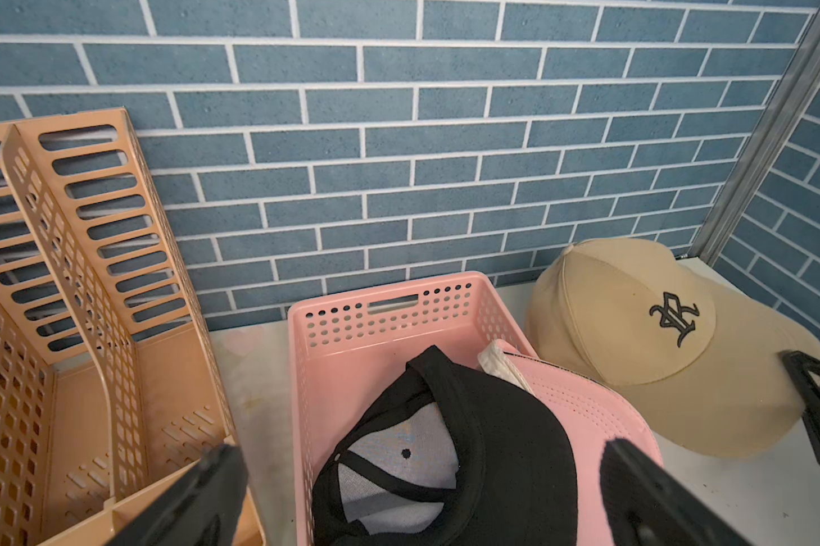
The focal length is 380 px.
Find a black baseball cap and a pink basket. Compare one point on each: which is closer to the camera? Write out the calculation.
Black baseball cap: pixel (405, 472), depth: about 36.0 cm
Pink basket: pixel (363, 331), depth: about 49.0 cm
Comparison: 36.0 < 49.0
Closer: black baseball cap
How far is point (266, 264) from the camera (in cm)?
49.3
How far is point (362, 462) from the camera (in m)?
0.369
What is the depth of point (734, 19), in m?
0.483
